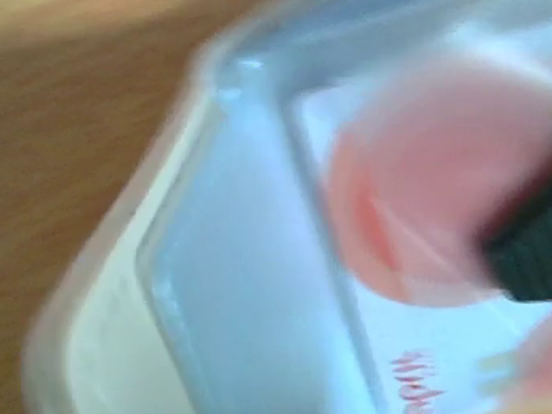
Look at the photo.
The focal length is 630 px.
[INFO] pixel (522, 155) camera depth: 11.3 cm
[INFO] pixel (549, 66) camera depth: 10.5 cm
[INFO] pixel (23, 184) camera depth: 10.1 cm
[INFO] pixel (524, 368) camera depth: 13.0 cm
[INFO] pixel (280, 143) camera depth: 11.6 cm
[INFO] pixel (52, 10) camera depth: 10.7 cm
